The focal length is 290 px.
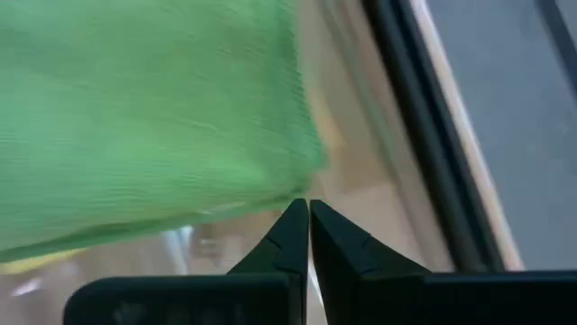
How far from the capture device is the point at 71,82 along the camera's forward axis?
0.454ft

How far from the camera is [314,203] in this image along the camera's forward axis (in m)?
0.10

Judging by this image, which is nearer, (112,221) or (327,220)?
(327,220)

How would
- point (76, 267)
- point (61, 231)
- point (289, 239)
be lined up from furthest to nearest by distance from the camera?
point (76, 267), point (61, 231), point (289, 239)

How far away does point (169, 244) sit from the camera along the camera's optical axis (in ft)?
0.55

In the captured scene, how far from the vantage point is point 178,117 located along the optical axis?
0.478 feet

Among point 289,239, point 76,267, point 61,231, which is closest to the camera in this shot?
point 289,239

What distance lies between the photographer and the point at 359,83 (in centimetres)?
18.2

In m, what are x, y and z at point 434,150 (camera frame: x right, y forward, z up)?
(0.087, 0.172, 0.007)

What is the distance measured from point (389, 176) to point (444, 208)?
3.6 cm

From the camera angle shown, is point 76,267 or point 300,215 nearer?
point 300,215

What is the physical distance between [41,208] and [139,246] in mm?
55

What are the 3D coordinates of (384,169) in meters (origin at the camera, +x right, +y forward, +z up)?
(0.060, 0.179, -0.005)

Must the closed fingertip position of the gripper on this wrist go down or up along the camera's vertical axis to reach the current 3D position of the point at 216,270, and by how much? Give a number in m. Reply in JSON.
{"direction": "down", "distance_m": 0.044}

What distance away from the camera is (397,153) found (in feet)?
0.59

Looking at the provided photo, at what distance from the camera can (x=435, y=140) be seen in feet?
0.56

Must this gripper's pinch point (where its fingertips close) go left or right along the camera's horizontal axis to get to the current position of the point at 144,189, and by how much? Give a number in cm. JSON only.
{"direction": "left", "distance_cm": 7.6}

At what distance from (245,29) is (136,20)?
0.179 feet

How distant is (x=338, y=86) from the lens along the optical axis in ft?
0.59

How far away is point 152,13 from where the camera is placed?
148 millimetres

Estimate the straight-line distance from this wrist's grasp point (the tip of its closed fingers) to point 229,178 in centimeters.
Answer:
5.3

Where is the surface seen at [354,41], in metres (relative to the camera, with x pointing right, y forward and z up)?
(0.043, 0.184, 0.076)

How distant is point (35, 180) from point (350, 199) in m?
0.16

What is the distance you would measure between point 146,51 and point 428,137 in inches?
6.36

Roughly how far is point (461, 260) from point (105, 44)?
8.88 inches

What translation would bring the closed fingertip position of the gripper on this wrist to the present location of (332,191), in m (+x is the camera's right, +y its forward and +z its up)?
(0.017, 0.067, 0.000)
